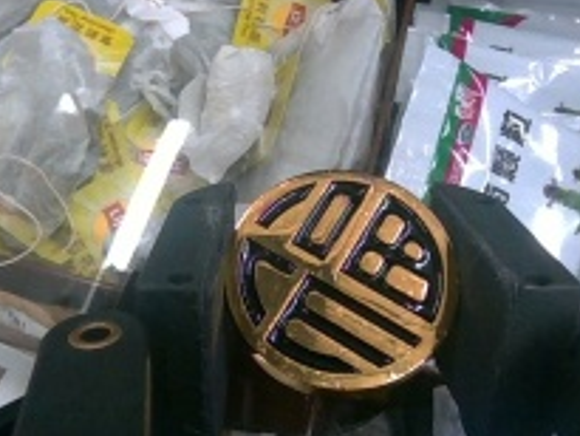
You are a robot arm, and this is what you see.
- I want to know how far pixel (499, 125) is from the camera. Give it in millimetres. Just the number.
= 138
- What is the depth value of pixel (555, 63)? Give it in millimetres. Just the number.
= 168
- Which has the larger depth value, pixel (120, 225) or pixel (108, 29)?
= pixel (108, 29)
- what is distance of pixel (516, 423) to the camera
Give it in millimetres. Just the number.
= 77
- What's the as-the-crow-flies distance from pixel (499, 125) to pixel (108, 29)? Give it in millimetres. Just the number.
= 112
